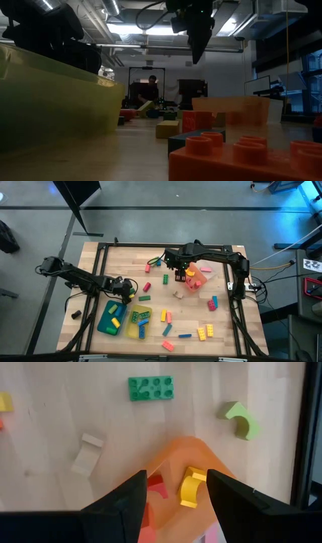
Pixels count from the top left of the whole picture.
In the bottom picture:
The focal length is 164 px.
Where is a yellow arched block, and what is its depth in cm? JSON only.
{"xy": [190, 486], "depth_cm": 28.7}
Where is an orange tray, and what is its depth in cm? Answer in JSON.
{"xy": [186, 452], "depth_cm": 28.4}
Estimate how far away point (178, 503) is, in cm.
30.7
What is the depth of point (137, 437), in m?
0.267
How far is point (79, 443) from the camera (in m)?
0.258
